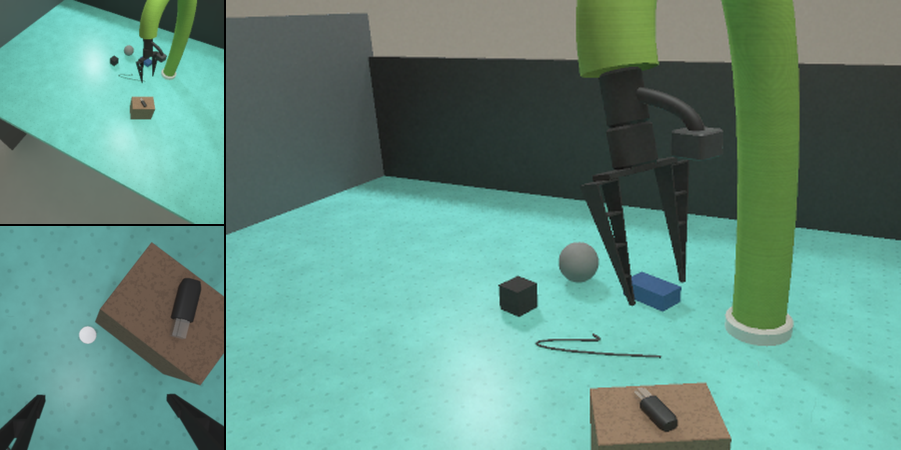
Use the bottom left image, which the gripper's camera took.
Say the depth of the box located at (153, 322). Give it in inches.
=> 8.3 inches
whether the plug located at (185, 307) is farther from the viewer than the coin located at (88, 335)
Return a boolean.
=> False
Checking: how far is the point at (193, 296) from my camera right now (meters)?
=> 0.203 meters
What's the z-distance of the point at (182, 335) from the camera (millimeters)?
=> 202 millimeters
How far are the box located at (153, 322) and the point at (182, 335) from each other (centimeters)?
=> 2.7 centimeters
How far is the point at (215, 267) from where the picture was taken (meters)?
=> 0.326 meters
